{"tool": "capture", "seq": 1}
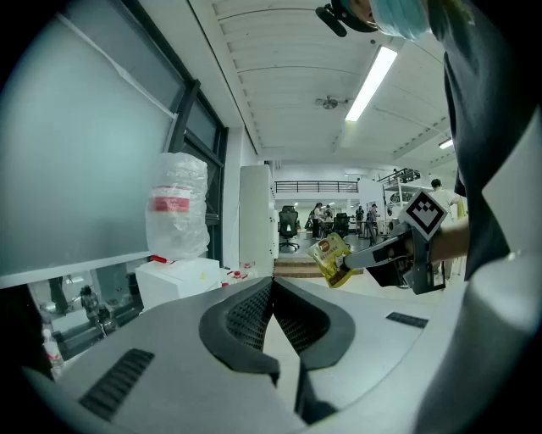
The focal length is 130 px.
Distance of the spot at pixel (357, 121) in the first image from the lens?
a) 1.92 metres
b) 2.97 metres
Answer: a)
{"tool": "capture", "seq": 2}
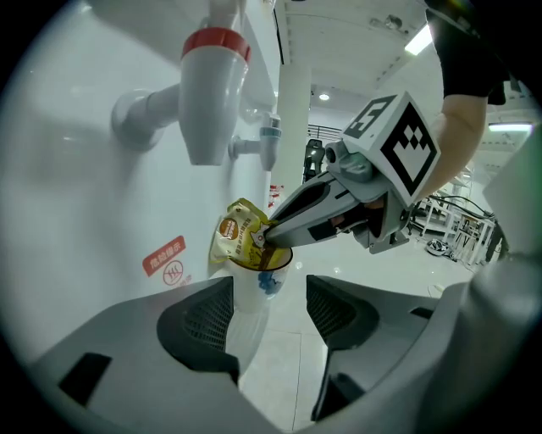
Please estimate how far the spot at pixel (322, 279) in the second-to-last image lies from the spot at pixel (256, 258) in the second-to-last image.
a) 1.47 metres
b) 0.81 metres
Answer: a)
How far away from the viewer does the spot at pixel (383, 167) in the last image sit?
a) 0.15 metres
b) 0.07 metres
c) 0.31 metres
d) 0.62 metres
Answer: b)
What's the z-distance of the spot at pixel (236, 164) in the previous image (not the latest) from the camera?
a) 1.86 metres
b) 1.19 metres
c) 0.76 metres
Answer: a)
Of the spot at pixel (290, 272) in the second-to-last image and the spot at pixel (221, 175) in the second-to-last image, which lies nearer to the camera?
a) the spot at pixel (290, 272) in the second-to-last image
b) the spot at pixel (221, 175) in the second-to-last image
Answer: b)
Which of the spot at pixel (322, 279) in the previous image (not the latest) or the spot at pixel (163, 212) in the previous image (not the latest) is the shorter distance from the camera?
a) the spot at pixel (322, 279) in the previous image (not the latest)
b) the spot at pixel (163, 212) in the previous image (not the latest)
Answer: b)
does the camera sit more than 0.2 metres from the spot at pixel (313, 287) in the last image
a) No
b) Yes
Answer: a)
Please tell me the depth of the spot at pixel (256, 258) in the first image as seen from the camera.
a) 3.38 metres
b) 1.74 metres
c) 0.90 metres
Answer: b)
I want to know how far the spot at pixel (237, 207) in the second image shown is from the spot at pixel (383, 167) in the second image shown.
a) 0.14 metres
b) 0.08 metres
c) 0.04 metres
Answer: a)
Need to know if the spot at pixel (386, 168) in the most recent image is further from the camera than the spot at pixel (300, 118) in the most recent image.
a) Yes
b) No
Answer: b)
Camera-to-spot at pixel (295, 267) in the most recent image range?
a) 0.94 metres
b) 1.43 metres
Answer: a)
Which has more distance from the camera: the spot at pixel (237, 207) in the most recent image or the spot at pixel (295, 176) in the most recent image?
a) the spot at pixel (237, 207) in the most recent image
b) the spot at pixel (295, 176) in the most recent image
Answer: b)
